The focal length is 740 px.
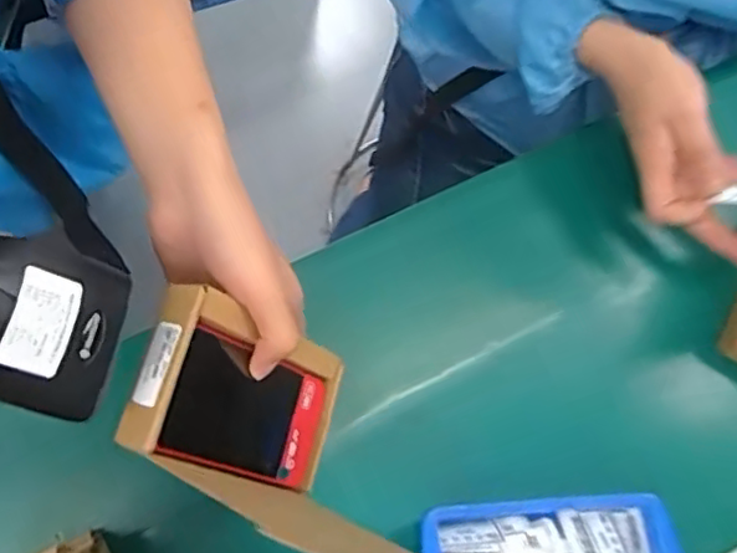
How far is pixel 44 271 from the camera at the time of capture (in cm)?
28.0

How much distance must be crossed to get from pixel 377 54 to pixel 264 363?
1.215 meters

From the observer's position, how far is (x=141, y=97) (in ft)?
1.174

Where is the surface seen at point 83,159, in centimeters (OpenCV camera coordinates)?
(-19.9, -8.2, 48.9)

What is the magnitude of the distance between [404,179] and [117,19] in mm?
502

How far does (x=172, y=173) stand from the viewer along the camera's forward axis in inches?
14.30

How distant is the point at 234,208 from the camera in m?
0.366

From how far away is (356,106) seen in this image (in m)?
1.533

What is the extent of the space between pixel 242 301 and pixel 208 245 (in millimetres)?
33

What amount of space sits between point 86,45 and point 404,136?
19.50 inches

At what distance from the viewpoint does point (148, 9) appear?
350mm

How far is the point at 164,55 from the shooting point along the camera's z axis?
35.4cm

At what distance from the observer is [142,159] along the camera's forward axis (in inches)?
14.40

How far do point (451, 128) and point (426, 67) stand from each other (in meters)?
0.076

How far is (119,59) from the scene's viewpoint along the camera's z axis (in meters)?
0.354

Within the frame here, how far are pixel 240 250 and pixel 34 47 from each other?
0.179 meters

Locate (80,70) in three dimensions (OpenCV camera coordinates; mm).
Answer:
(-179, -128, 430)

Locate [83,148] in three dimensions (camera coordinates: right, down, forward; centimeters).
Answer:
(-19.3, -8.7, 47.4)
